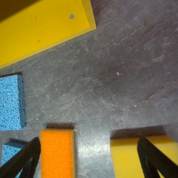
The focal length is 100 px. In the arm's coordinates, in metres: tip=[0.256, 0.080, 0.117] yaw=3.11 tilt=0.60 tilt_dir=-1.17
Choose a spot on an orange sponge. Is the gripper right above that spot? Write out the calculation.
Orange sponge: at (57, 152)
Going straight down, the gripper lands at: (101, 117)
Gap right in the picture ≈ -0.084 m
Gap up in the picture ≈ -0.063 m
Picture right, in the arm's axes = (cos(yaw), sin(yaw)) = (cos(3.11), sin(3.11)) = (-1.000, 0.032)
Picture up, in the arm's axes = (-sin(yaw), cos(yaw)) = (-0.032, -1.000)
Move = gap right × picture right + gap up × picture up = -0.084 × (-1.000, 0.032) + (-0.063) × (-0.032, -1.000) = (0.086, 0.060) m
Target = tip + move = (0.256, 0.080) + (0.086, 0.060) = (0.342, 0.140) m
Length of the move = √(0.086² + 0.060²) = 0.105 m
Lined up (within 0.02 m)? 0.105 ≥ 0.02, so no
